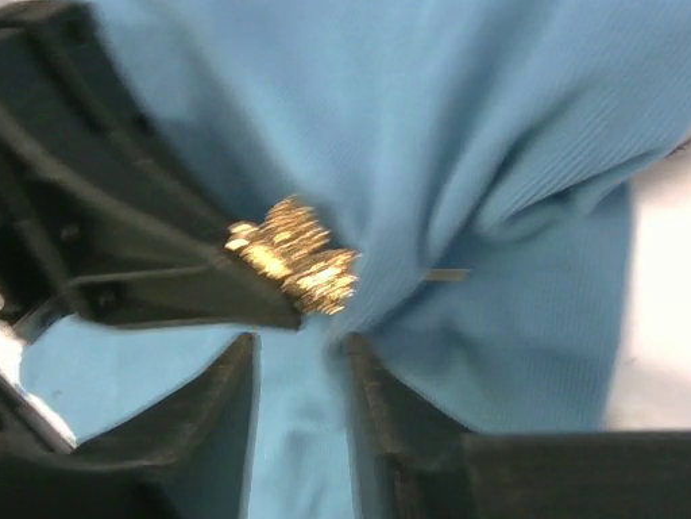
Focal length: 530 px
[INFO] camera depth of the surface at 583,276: 15 centimeters
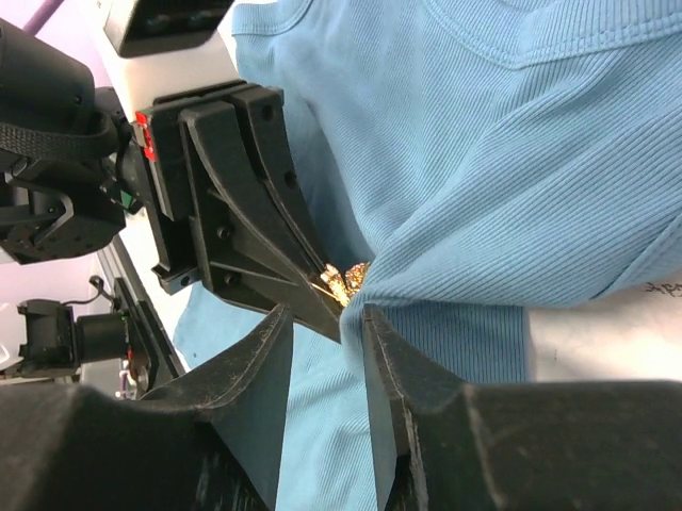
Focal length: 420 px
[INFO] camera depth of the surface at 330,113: 24 centimeters
